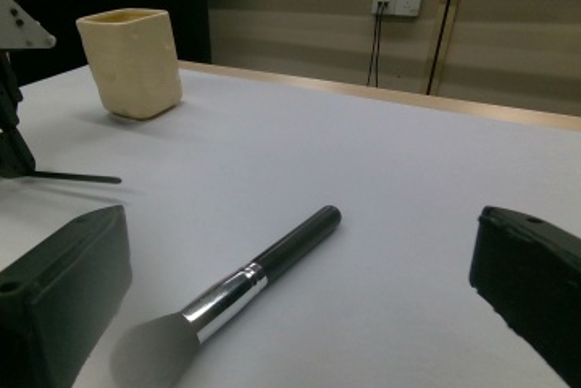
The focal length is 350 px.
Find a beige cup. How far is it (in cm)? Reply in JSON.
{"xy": [126, 36], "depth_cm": 35.9}
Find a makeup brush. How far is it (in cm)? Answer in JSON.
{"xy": [157, 348], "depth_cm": 17.1}
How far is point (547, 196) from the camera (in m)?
0.265
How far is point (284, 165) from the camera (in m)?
0.320
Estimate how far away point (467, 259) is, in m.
0.218
